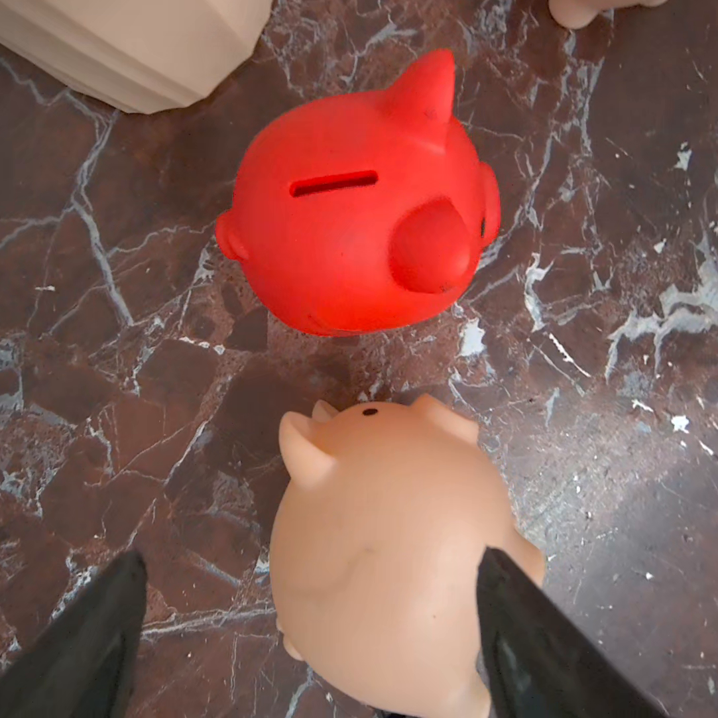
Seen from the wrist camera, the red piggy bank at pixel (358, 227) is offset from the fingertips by 2 cm right.
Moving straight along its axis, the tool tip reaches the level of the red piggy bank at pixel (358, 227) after 10 cm.
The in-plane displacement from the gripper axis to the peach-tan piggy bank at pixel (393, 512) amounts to 3 cm right and 4 cm down.
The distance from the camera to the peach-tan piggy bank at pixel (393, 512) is 16 cm.
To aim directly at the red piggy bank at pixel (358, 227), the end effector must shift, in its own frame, up.
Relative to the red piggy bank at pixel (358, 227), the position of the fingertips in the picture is lower.
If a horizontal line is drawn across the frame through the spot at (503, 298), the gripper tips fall below it.
